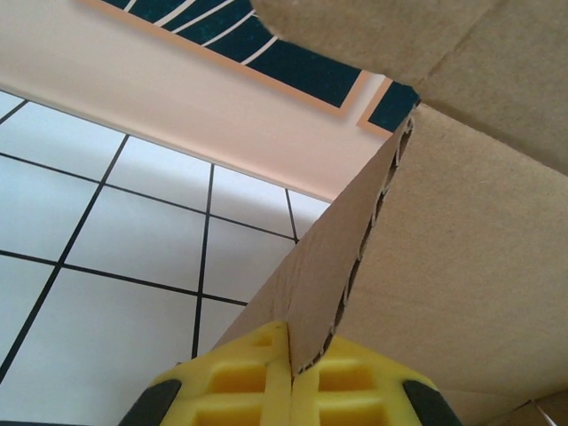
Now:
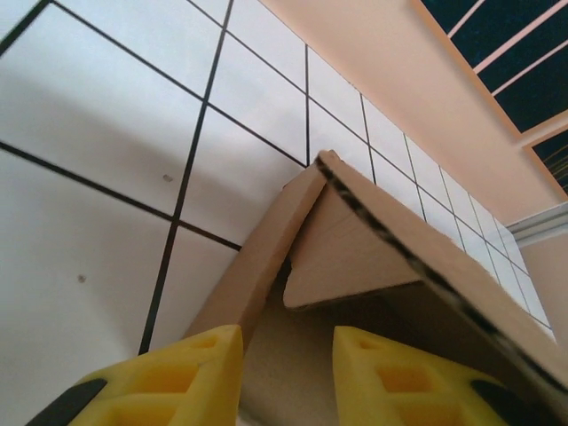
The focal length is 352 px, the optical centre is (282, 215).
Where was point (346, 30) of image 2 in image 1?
[318, 164]
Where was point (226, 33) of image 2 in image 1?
[210, 217]
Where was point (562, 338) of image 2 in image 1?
out of view
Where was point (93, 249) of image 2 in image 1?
out of view
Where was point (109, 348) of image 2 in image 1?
out of view
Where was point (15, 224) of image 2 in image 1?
out of view
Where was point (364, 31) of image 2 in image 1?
[334, 160]
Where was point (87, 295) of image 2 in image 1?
out of view
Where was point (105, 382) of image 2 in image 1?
on the gripper
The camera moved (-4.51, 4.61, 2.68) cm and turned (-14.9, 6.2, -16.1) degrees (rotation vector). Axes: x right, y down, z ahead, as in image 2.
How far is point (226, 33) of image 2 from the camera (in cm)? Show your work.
Match in image 1: (210, 217)
Lens distortion: small
With the camera's turn undone = (210, 217) rotated by (14.9, -6.2, 16.1) degrees = (182, 96)
Parallax in y = 96 − 33 = 63 px
Pixels from centre = 96 − 215 = -119 px
Depth = (focal length × move down − pixels from centre × move ahead) ÷ parallax = (352 × 4.61 − (-119) × 2.68) ÷ 63 = (1622.72 − (-318.92)) ÷ 63 = 1941.64 ÷ 63 = 30.8 cm
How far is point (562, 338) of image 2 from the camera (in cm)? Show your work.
Match in image 1: out of view, so can't triangulate
Estimated depth ≈ 62.7 cm
